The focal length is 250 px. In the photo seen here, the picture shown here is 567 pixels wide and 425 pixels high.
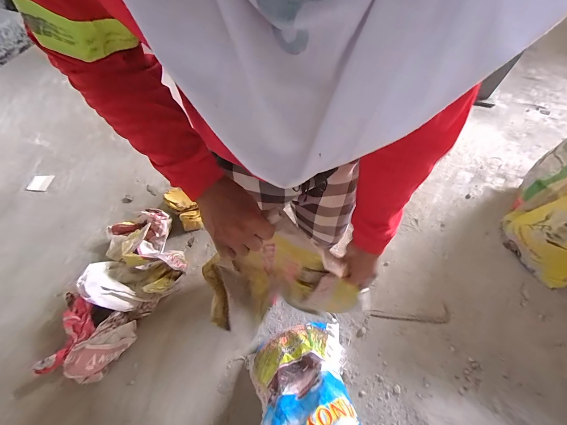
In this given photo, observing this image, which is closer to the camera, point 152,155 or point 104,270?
point 152,155

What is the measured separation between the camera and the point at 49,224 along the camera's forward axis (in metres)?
1.30

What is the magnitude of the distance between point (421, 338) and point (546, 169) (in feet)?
3.19

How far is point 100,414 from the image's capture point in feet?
2.90

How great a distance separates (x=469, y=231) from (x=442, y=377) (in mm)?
690

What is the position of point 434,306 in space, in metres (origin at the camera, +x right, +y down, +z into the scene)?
(0.652, 0.403, 1.087)

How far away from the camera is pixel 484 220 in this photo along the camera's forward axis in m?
1.26

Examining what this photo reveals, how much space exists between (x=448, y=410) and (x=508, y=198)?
1048 millimetres

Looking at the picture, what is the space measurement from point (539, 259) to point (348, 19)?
54.84 inches

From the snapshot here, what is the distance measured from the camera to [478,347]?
975 mm

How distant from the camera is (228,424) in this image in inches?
35.32

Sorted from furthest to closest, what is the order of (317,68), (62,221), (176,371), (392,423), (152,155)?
(62,221)
(176,371)
(392,423)
(152,155)
(317,68)

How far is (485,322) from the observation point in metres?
1.03

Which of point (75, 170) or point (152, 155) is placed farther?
point (75, 170)

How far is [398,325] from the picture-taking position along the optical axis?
103.7 centimetres

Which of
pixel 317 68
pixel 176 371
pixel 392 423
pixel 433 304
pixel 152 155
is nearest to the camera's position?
pixel 317 68

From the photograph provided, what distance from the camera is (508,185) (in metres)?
1.35

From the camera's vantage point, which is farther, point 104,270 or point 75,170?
point 75,170

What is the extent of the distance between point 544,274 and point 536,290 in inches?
2.98

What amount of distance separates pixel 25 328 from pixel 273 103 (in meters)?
1.48

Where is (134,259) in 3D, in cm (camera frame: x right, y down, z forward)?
(-66.5, 20.9, 112.1)

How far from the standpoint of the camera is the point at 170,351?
1.01m

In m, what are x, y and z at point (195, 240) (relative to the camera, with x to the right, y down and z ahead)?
(-0.432, 0.135, 1.226)
